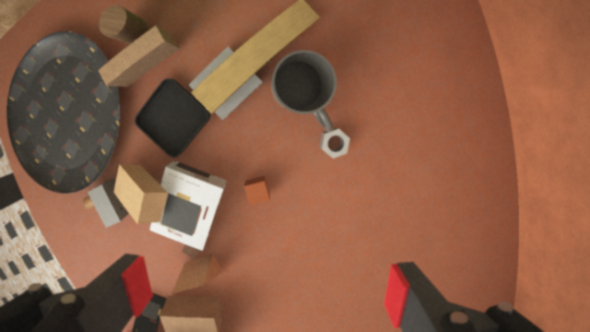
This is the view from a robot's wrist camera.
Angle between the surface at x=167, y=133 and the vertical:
90 deg
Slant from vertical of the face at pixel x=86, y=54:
69 deg
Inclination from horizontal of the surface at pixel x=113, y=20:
0 deg
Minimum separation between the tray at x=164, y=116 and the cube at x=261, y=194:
10.1 cm
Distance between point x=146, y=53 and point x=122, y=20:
5.8 cm
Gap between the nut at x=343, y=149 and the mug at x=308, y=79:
1.4 cm
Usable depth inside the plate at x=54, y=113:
2.0 cm
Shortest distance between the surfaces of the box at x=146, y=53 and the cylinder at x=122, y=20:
2.1 cm
